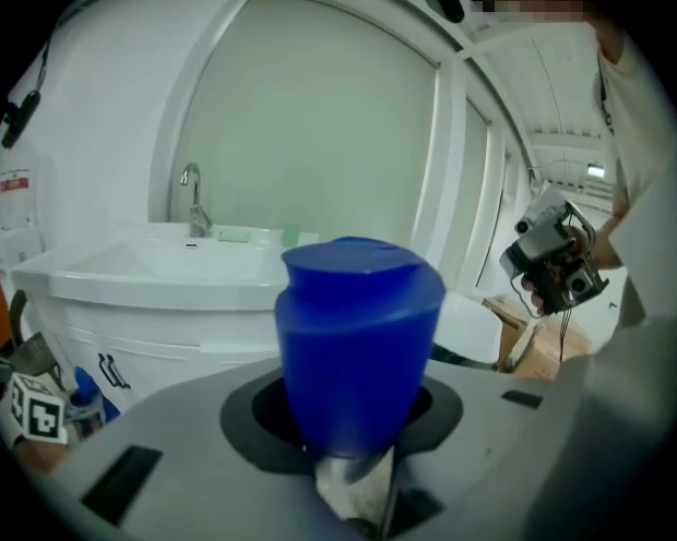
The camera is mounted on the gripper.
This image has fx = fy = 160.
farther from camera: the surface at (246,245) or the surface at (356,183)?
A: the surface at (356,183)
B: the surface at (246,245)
A
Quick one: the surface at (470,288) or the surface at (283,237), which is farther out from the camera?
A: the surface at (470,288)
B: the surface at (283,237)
A
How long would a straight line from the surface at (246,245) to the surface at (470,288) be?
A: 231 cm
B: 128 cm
A
